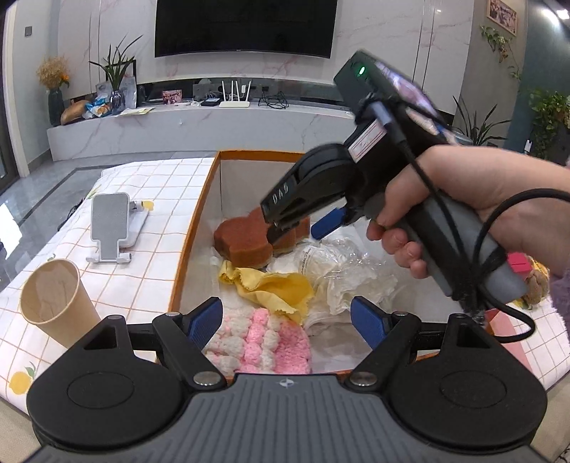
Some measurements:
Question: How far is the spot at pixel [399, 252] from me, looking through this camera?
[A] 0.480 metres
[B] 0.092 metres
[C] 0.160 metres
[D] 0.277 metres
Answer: [C]

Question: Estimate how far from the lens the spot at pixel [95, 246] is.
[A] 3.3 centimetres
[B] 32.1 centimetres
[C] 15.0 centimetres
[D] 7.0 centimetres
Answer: [B]

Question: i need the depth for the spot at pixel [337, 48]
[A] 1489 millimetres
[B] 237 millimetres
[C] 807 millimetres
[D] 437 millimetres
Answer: [A]

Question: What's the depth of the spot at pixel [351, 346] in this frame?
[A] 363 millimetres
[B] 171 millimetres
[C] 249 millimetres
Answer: [C]

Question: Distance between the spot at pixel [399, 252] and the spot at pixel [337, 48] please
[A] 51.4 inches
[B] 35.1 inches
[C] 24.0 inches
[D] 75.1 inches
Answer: [D]

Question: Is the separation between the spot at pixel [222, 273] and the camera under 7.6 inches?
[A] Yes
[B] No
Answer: [B]

